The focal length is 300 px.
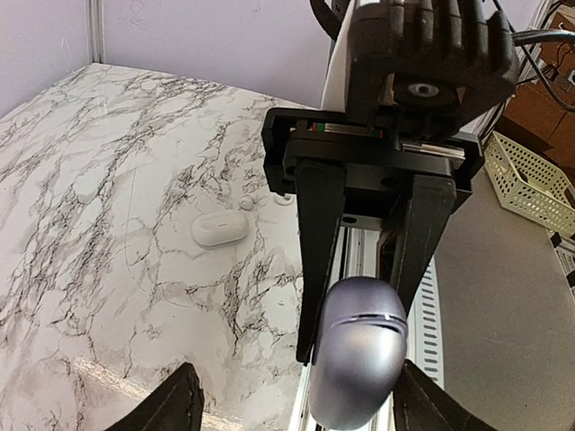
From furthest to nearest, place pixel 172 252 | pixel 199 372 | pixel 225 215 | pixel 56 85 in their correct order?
pixel 56 85, pixel 225 215, pixel 172 252, pixel 199 372

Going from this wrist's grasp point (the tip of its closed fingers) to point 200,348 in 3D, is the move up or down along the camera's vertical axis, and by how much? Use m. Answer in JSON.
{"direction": "down", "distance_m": 0.065}

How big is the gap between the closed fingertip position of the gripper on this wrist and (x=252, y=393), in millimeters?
180

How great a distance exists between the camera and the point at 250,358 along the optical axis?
26.1cm

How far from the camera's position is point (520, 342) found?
32.5 cm

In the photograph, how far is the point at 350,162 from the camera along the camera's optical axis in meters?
0.114

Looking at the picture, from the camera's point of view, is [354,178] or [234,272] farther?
[234,272]

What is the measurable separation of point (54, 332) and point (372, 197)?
30.9 centimetres

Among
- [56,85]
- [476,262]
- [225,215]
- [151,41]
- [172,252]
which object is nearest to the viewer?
[172,252]

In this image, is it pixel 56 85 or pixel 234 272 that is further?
pixel 56 85

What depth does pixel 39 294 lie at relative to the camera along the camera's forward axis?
9.42 inches

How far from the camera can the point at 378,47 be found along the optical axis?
0.148 feet

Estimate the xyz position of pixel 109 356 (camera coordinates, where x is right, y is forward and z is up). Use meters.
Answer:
(-0.170, 0.226, -0.124)

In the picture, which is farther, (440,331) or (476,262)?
(476,262)

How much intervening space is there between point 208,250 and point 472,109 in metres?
0.309

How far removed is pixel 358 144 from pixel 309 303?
0.214ft

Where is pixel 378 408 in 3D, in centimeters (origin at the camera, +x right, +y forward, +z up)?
(2.8, 8.4, -6.1)

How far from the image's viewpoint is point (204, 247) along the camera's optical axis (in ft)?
1.089

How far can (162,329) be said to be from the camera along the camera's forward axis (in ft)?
0.848

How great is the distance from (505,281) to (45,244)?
65.0cm

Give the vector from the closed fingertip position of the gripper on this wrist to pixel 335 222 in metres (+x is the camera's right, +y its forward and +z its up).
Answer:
(0.015, 0.023, 0.053)

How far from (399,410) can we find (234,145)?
451 millimetres

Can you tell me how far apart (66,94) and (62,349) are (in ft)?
1.853

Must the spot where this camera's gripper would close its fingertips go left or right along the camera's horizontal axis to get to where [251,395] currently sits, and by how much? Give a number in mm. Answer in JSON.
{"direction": "left", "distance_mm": 38}

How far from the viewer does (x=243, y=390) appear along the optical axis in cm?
23.9

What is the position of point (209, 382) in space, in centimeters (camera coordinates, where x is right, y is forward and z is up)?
(-7.4, 23.7, -14.2)

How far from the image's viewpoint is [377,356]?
78mm
